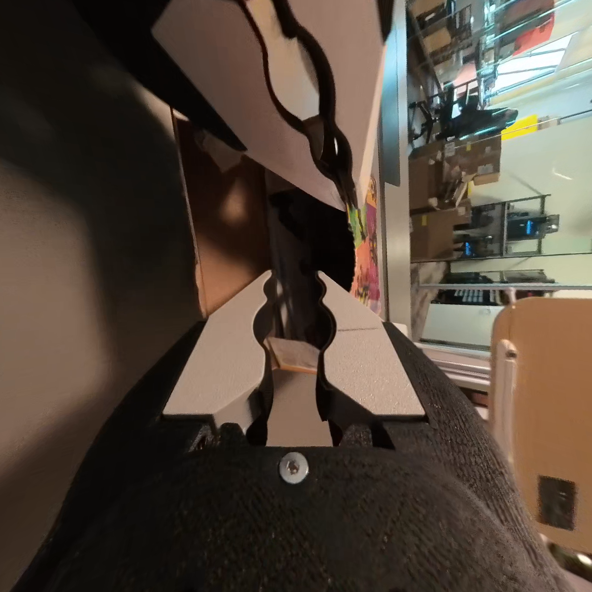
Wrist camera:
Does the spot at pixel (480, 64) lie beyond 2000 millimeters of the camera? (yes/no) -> yes
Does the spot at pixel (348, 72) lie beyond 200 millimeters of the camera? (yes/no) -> no
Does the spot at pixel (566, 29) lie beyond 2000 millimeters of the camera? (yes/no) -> yes
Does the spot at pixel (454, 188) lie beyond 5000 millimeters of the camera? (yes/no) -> no
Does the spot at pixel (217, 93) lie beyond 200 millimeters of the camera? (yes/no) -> no
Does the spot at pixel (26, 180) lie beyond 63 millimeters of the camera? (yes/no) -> yes
